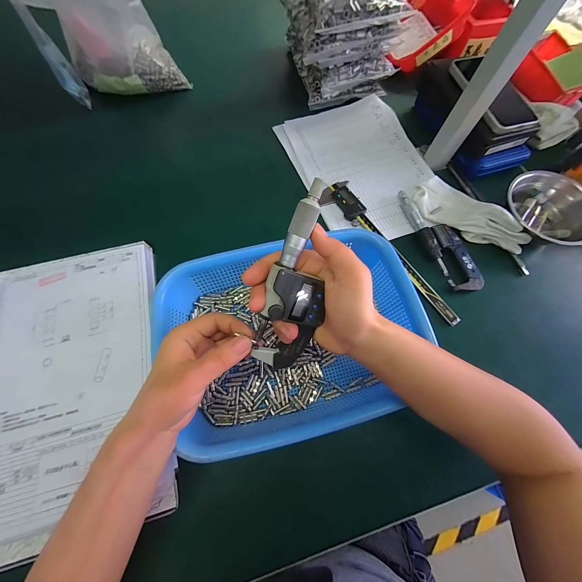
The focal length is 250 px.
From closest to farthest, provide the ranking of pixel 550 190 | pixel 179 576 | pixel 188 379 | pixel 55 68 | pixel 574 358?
1. pixel 188 379
2. pixel 179 576
3. pixel 574 358
4. pixel 550 190
5. pixel 55 68

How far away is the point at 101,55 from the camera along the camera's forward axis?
426 millimetres

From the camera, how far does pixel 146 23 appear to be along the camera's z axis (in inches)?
17.47

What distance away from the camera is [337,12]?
1.220ft

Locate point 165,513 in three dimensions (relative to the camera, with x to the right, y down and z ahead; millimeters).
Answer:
(-131, 232, 257)

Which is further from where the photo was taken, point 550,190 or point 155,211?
point 155,211

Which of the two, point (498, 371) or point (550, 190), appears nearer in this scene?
point (498, 371)

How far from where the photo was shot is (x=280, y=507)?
316 millimetres

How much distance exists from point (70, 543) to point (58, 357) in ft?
0.646

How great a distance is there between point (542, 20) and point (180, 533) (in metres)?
0.667

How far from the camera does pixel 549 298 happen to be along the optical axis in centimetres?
35.7

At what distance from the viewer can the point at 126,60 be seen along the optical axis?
0.431m

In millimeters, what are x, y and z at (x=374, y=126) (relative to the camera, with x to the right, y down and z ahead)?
(155, -307, 462)

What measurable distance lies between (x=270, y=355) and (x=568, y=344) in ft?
1.330

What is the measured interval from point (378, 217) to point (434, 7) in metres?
0.497

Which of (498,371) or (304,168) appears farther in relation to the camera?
(304,168)

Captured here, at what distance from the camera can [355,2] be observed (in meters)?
0.371

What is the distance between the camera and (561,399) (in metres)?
0.310

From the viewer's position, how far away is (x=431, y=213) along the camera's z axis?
15.64 inches

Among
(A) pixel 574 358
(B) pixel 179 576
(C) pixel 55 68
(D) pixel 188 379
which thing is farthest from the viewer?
(C) pixel 55 68

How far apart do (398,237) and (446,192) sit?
112 mm

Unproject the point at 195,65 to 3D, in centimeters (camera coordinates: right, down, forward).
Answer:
(-30.5, -72.3, 79.5)

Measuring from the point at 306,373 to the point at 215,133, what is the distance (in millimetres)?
604
